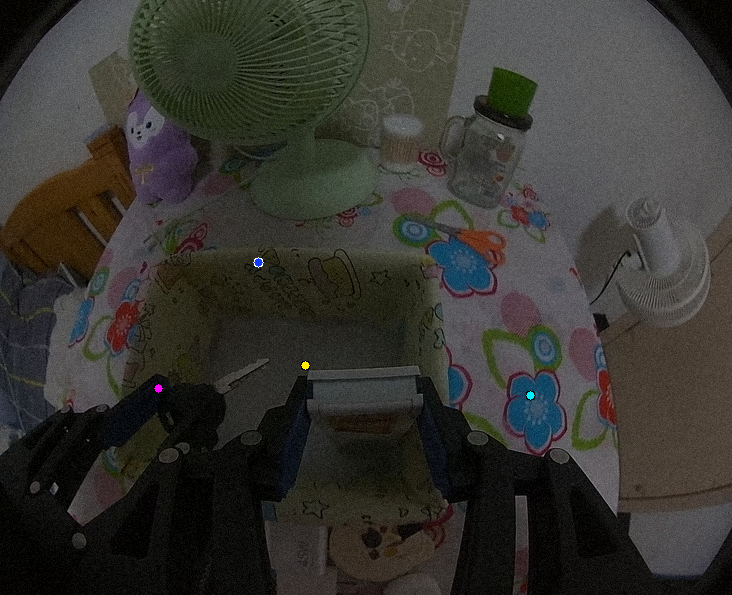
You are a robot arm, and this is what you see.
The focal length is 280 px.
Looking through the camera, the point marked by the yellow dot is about two hundred thirty-two millimetres away.
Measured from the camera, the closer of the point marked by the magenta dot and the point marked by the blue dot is the point marked by the magenta dot.
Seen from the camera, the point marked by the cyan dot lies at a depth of two hundred twenty-eight millimetres.
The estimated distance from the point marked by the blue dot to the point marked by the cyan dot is two hundred sixty-two millimetres.
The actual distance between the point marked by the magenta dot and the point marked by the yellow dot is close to one hundred twenty-eight millimetres.
